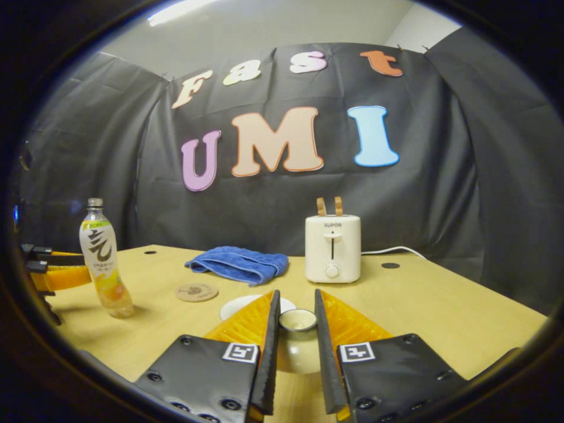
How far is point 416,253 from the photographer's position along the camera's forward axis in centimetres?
58.7

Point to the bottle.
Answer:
(103,264)

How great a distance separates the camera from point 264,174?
0.800 metres

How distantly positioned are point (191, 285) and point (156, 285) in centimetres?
10.1

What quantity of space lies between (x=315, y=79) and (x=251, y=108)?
1.167 ft

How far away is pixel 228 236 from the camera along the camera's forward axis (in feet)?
2.840

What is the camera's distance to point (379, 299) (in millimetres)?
311

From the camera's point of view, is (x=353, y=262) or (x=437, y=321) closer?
(x=437, y=321)

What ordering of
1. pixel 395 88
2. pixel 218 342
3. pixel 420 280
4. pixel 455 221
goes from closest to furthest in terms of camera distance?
1. pixel 218 342
2. pixel 420 280
3. pixel 455 221
4. pixel 395 88

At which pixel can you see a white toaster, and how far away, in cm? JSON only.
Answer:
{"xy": [333, 247], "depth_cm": 42.1}

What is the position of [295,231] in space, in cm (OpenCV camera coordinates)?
(5.5, 9.4, 78.1)

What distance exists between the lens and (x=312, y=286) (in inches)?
16.79

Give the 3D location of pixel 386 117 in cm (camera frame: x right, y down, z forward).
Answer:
(43.3, -46.0, 63.3)

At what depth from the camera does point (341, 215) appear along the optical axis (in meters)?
0.514

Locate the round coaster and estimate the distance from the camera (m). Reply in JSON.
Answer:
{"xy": [197, 291], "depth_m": 0.363}

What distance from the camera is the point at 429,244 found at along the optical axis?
593 mm

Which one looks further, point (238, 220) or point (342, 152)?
point (238, 220)

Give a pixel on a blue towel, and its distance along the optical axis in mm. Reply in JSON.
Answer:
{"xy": [239, 264], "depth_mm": 481}

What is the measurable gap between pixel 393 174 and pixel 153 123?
1409 millimetres

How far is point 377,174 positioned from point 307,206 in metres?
0.320

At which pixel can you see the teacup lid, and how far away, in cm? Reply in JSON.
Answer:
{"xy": [296, 336], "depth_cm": 9.3}

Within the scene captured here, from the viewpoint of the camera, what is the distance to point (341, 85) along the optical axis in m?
0.680
